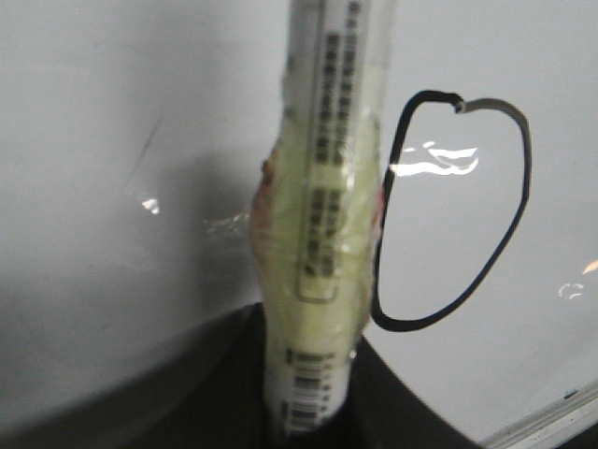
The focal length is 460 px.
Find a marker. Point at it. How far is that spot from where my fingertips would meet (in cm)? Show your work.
Where the fingertips would meet: at (297, 336), depth ≈ 11.6 cm
Marker: at (322, 188), depth ≈ 6.1 cm
Forward = object depth - fingertip depth = 6.1 - 11.6 = -5.5 cm
Right of the fingertips ≈ 0.3 cm
Down from the fingertips ≈ -3.5 cm
Distance = sqrt(forward^2 + right^2 + down^2) = sqrt((-5.5)^2 + 0.3^2 + (-3.5)^2) = 6.5 cm
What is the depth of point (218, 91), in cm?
10.7
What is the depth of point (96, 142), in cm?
9.8
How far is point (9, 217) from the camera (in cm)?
9.3
